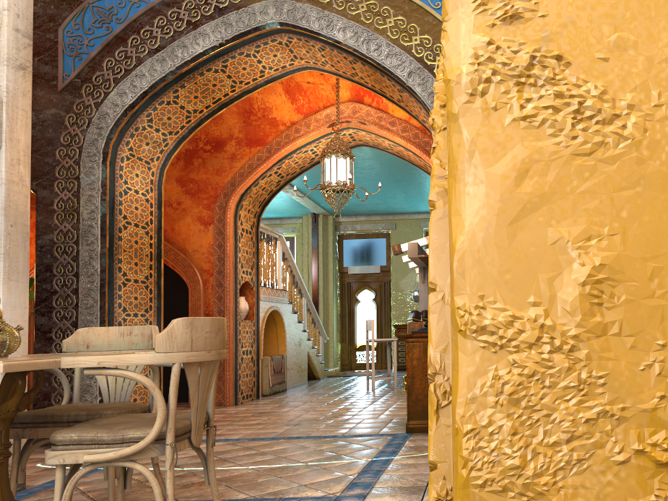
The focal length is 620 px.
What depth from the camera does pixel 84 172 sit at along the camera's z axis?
7.31 meters

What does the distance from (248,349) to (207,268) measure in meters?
1.51

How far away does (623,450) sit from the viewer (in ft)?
1.74

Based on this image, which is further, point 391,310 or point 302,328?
point 391,310

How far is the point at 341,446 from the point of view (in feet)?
19.1

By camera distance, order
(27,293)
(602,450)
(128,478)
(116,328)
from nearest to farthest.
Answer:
(602,450) → (128,478) → (116,328) → (27,293)

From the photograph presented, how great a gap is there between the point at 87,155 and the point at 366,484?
16.1 feet

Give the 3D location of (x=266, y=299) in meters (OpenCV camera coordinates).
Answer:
(-1.16, 0.90, 11.69)

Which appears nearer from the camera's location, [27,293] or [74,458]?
[74,458]

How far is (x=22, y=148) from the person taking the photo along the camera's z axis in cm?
530

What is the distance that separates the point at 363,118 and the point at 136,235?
3943 mm

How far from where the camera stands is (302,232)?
18021 millimetres

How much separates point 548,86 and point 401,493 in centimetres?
379

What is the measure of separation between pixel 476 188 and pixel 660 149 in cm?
19

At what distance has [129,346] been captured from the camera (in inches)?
180

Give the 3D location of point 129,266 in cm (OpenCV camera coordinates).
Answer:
(-223, 20, 766)

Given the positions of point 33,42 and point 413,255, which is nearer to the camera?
point 33,42

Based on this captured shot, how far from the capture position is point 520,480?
21.6 inches

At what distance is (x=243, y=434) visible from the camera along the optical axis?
23.1 ft

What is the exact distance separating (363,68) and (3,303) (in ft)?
13.8

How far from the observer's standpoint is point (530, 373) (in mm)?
558

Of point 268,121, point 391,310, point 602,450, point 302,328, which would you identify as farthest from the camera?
point 391,310

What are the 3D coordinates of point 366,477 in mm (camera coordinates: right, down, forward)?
(252, 1668, 4478)
